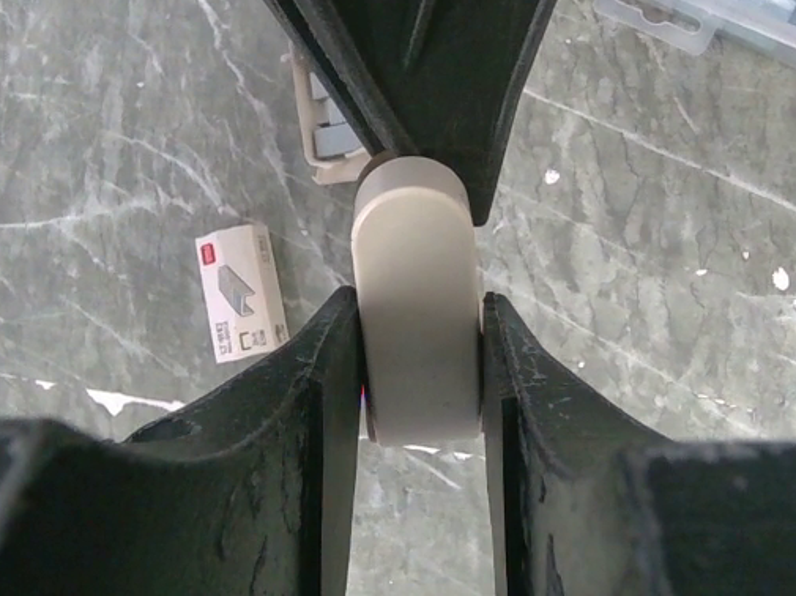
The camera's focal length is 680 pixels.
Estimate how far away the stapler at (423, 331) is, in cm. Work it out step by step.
Real size ~ 5.7 cm
Edge pixels: (405, 159), (435, 446)
Apparent size = sqrt((435 - 405)**2 + (446 - 159)**2) = 289 px
Distance from the camera = focal length * real size / apparent size = 680 * 5.7 / 289 = 13.4 cm
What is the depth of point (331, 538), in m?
0.093
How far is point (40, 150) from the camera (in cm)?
33.3
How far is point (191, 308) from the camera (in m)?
0.310
